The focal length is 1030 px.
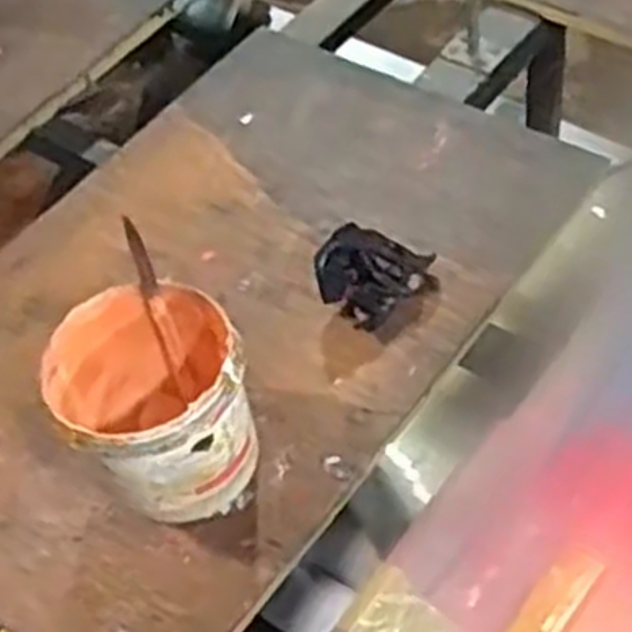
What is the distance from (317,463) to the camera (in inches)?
29.66

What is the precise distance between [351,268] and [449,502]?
0.252 m

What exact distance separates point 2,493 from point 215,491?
175mm

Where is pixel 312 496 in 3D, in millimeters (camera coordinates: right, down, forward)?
(-2, 131, 740)

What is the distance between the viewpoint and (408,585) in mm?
594

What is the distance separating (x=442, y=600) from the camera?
23.58 inches

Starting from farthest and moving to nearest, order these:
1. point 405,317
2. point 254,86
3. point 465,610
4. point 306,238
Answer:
point 254,86
point 306,238
point 405,317
point 465,610

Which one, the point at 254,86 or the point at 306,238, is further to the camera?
the point at 254,86

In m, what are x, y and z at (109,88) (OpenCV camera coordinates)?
(-0.437, -0.483, 2.329)

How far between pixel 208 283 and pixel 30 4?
0.494 metres

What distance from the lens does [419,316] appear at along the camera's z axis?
0.825 meters

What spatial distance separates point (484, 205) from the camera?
91.7 cm

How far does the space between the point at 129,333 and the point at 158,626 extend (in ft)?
0.680

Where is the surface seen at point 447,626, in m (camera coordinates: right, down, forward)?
(0.078, 0.184, 0.594)

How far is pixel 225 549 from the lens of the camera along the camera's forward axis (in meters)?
0.719

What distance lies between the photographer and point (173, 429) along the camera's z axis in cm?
64.5

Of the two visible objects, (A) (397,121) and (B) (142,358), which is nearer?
(B) (142,358)

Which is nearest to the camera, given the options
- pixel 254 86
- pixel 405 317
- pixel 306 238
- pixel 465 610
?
pixel 465 610

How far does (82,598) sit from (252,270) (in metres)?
0.316

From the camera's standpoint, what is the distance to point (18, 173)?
203.5 cm

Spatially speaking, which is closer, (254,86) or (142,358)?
(142,358)

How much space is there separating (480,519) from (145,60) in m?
2.164

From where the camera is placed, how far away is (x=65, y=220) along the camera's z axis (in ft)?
3.087
